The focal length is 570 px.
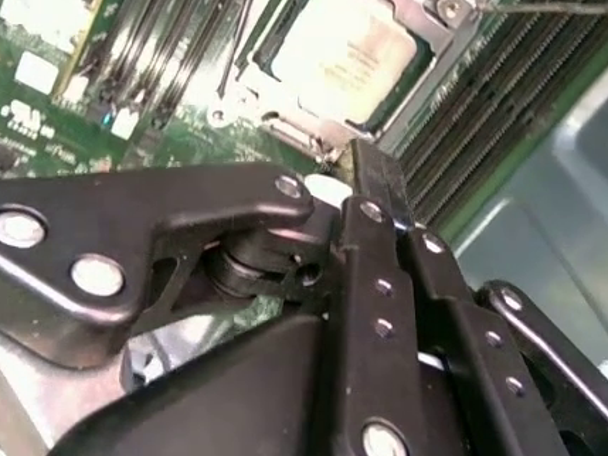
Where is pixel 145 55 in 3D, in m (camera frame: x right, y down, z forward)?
(-0.058, -0.063, 0.207)

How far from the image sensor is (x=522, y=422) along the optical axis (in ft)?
0.25

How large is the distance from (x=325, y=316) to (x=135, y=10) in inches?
6.02

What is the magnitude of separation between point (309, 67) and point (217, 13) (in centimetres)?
3.8

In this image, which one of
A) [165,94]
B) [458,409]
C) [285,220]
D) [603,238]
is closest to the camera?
[458,409]

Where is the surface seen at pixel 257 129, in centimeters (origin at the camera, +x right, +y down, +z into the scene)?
(-1.9, -4.0, 22.8)

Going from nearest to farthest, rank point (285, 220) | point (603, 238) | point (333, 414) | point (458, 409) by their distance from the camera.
point (333, 414) → point (458, 409) → point (285, 220) → point (603, 238)

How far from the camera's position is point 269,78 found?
8.24 inches

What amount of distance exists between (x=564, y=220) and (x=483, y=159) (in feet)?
0.15

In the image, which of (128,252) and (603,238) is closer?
(128,252)

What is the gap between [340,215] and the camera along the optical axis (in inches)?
4.63

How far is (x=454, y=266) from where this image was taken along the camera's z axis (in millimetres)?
122

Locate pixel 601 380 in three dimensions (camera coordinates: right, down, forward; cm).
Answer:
(5.6, 2.9, 10.5)

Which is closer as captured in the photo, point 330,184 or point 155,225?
point 155,225

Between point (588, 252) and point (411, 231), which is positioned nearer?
point (411, 231)

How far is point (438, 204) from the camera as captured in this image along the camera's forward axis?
0.24 m

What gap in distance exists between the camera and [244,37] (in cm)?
20.4

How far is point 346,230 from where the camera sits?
108 mm

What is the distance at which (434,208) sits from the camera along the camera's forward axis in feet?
0.81

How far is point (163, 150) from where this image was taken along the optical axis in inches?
9.15

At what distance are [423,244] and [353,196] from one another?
2.0 centimetres
